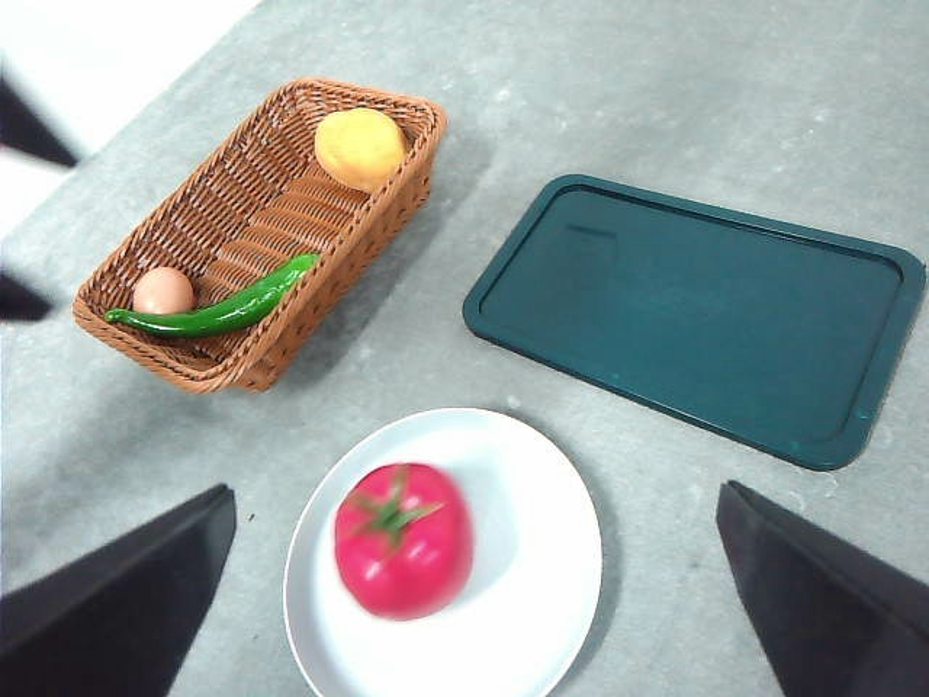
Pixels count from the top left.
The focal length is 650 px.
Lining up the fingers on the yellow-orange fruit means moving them 9.0 cm to the left and 3.3 cm up.
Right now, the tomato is 22.7 cm from the gripper tips.
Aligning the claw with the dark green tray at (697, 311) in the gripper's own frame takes 14.5 cm to the right and 6.2 cm down.
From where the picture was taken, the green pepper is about 49.2 cm away.
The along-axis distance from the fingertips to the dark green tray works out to 30.6 cm.
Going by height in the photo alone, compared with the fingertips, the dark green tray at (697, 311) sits higher.
